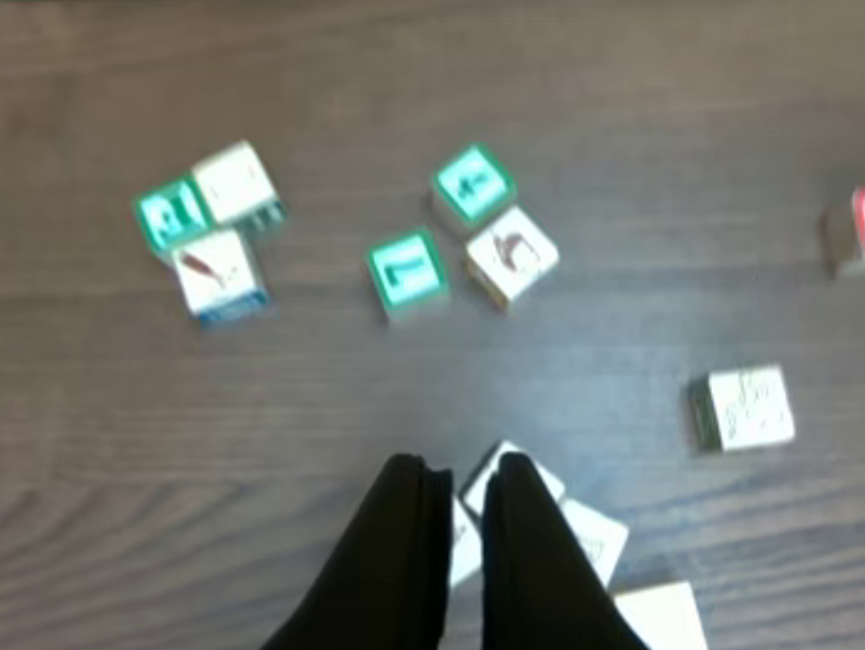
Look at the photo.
Does the small pale cube at (514, 256) measure wider than 2 cm across? yes
Before the grasp: does the hammer-print cube at (739, 398) fit within a 2.6 cm grip aperture? no
Let me know the depth of the small pale cube at (514, 256). (in cm) A rough figure will do. Answer in a sentence. The small pale cube at (514, 256) is at a depth of 35 cm.
I want to know how far the green-faced cube at (474, 184) is from the camera. (in cm) A rough figure will do. Answer in a sentence. Looking through the camera, the green-faced cube at (474, 184) is about 37 cm away.
